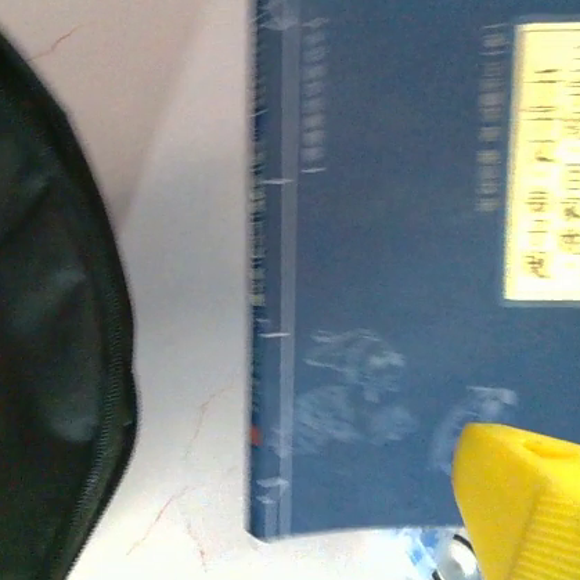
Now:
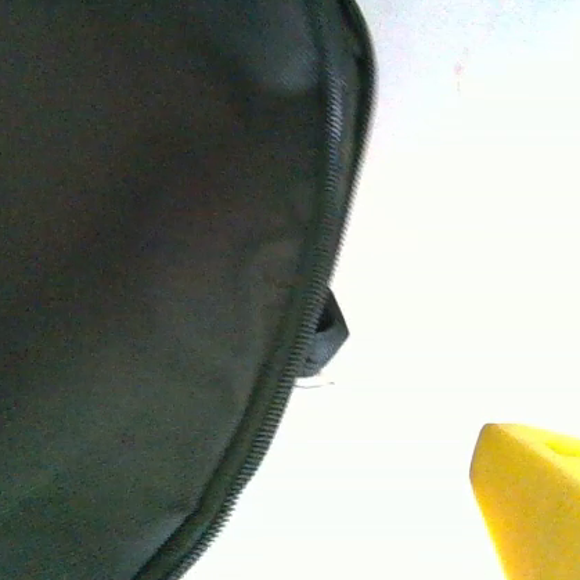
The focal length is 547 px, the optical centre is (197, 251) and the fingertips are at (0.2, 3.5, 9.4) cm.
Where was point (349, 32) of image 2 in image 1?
[125, 410]
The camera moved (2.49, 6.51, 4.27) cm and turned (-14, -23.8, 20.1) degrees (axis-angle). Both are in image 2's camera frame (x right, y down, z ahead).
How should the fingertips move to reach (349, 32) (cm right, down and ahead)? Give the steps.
In image 1: (125, 410)
Lens distortion: small
Without the rotation = (125, 410) rotated by (14, 23.8, -20.1) degrees = (389, 252)
Shift in y = 252 − 32 = 220 px
Pixels from centre = 252 − 251 = 1 px
Depth = (focal length × move down − pixels from centre × move ahead) / shift = (547 × 6.51 − 1 × 4.27) / 220 = (3560.97 − 4.27) / 220 = 3556.7 / 220 = 16.2 cm
Right of the camera = (x − centre x) × depth / focal length = (349 − 197) × 16.2 / 547 = 4.5 cm
Down from the camera = (y − centre y) × depth / focal length = (32 − 251) × 16.2 / 547 = -6.5 cm
From the fingertips = (right, down, depth) − fingertips = (4.5, -6.5, 16.2) − (0.2, 3.5, 9.4) = (4.3, -10.0, 6.8) cm
Between the fingers? no
